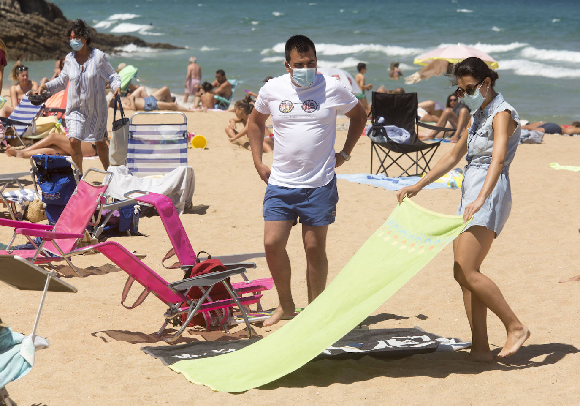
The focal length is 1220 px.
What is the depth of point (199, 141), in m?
21.031
